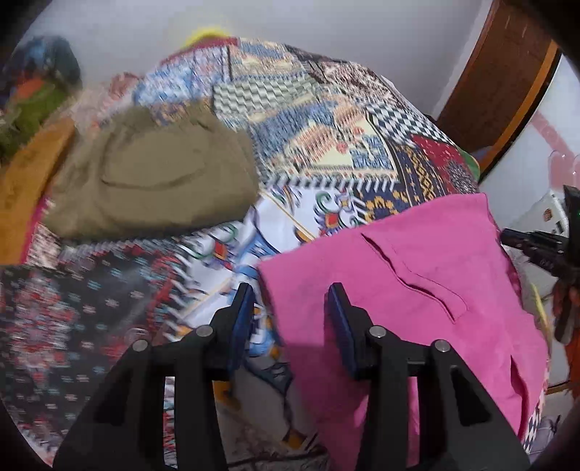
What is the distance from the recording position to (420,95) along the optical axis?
61.41 inches

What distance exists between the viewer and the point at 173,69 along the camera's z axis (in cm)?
35.0

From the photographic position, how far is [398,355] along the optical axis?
6.1 cm

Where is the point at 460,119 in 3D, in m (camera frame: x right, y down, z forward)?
(1.595, -1.085, 1.415)

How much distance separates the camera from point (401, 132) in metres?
0.29

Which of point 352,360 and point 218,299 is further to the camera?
point 218,299

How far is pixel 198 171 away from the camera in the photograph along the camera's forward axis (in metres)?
0.21

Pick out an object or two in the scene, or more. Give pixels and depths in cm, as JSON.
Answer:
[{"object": "pink pants", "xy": [417, 275], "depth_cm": 14.4}]

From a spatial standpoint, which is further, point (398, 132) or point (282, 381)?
point (398, 132)

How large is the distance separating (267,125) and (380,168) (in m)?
0.15

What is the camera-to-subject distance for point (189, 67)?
35.3cm

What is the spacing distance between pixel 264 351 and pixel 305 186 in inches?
5.49

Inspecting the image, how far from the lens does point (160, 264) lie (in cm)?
14.4

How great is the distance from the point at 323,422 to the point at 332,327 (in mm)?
56

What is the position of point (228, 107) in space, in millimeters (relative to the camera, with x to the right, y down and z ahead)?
(-110, -230, 345)

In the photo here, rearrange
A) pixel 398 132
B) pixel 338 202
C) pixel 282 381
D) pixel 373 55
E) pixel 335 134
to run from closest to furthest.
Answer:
pixel 282 381 < pixel 338 202 < pixel 335 134 < pixel 398 132 < pixel 373 55

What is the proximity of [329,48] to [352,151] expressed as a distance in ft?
4.82

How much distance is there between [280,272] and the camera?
0.13m
